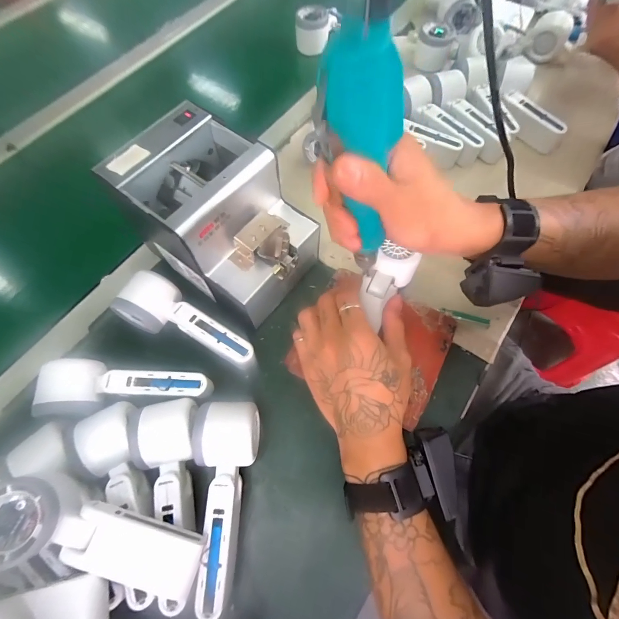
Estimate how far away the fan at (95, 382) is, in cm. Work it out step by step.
Edges: (35, 388), (212, 384)
True span ≈ 18.0 cm
Span in pixels = √((212 − 35)² + (388 − 384)²) = 177 px
Focal length ≈ 330 px
Depth = focal length × true span ÷ span in pixels = 330 × 18.0 ÷ 177 = 33.6 cm
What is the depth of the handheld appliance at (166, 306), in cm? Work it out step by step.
Edges: (126, 284), (248, 365)
True span ≈ 16.1 cm
Span in pixels = √((248 − 126)² + (365 − 284)²) = 146 px
Depth = focal length × true span ÷ span in pixels = 330 × 16.1 ÷ 146 = 36.4 cm
